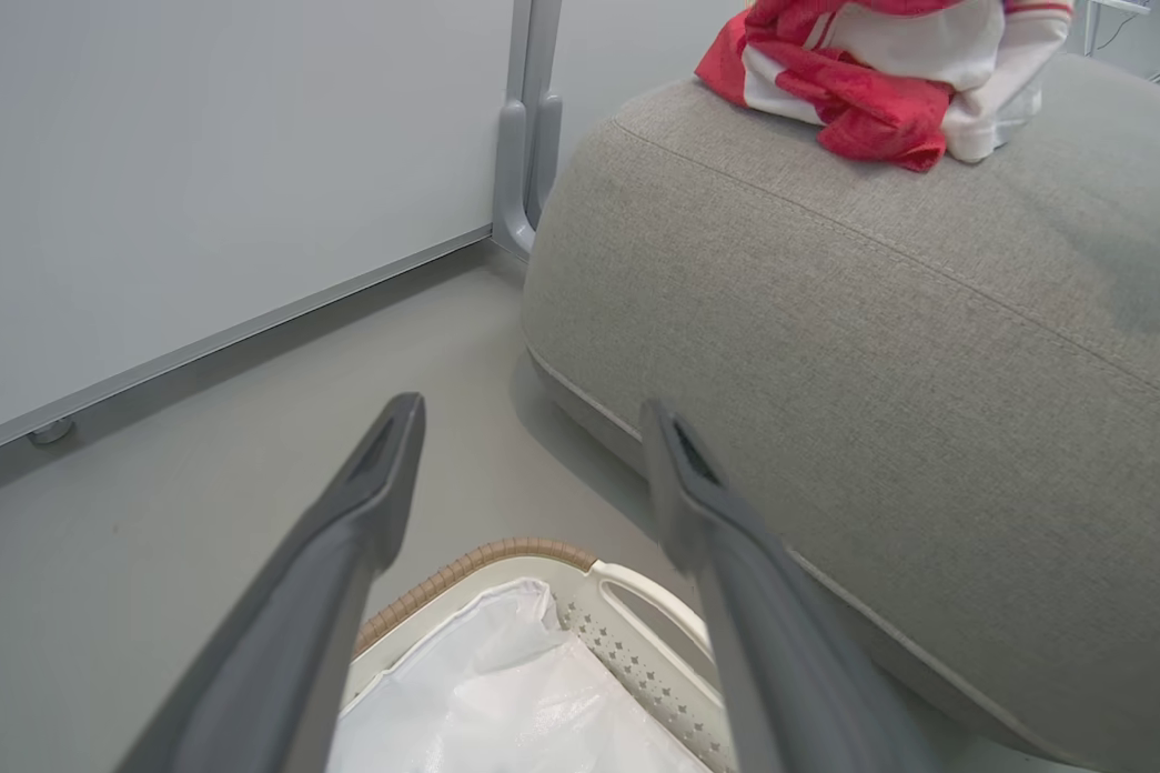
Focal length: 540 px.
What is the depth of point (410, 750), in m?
0.32
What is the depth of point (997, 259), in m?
0.28
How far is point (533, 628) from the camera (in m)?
0.35
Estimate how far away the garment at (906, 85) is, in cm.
33.6
